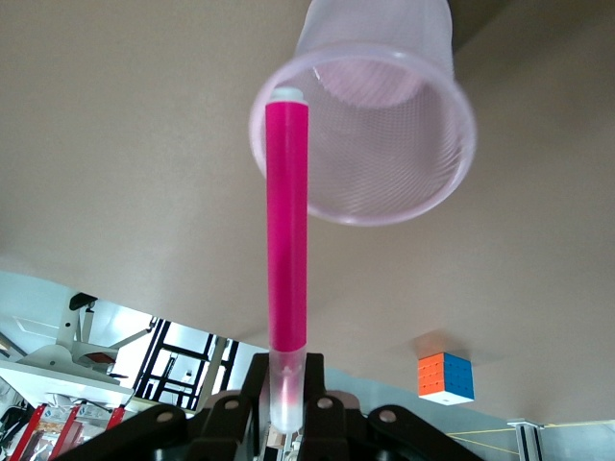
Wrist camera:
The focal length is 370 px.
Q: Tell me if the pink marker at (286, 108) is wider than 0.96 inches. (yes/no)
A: No.
